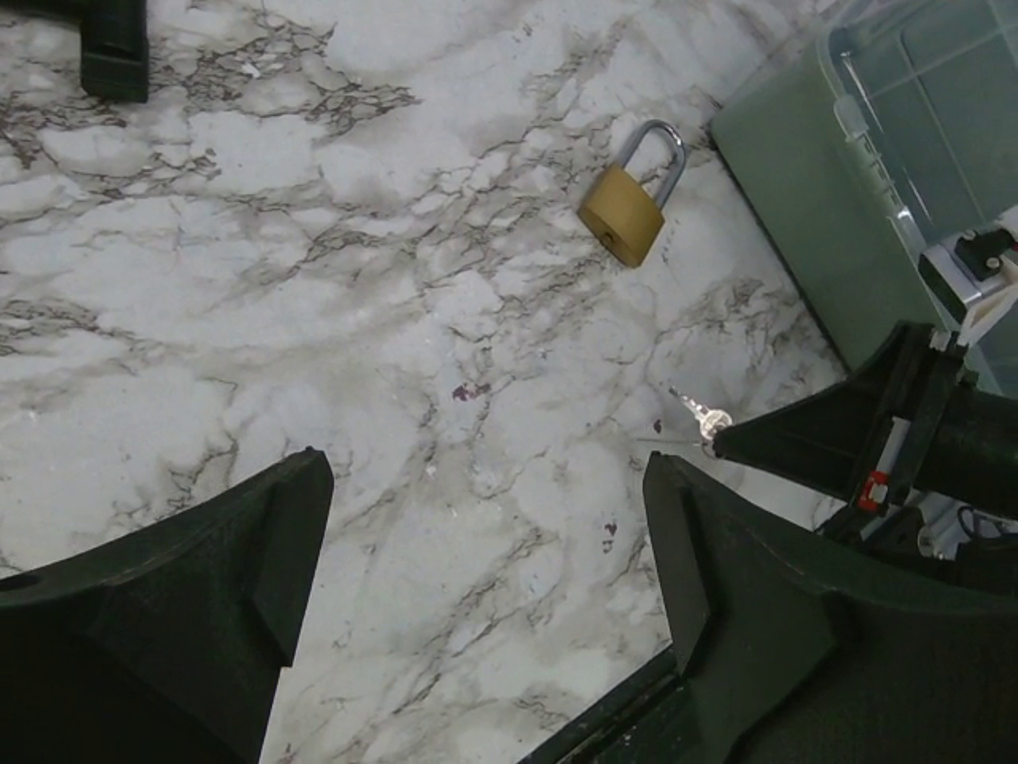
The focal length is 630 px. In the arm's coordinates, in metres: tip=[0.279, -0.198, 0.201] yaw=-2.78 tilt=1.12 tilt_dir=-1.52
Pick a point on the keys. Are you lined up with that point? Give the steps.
Keys: at (700, 417)
Spot straight below the gripper: (299, 479)
Offset right in the image ~ 0.278 m
Offset up in the image ~ 0.046 m
Image right, in the arm's axes = (cos(yaw), sin(yaw)) = (cos(-2.78), sin(-2.78)) = (-0.935, -0.354)
Image up, in the arm's axes = (-sin(yaw), cos(yaw)) = (0.354, -0.935)
Move = offset right * image right + offset up * image up = 0.278 * (-0.935, -0.354) + 0.046 * (0.354, -0.935) = (-0.244, -0.141) m
Goal = tip + move = (0.279, -0.198) + (-0.244, -0.141) = (0.035, -0.339) m
Distance to move = sqrt((-0.244)**2 + (-0.141)**2) = 0.282 m
Lined up (within 0.02 m)? 0.282 >= 0.02, so no
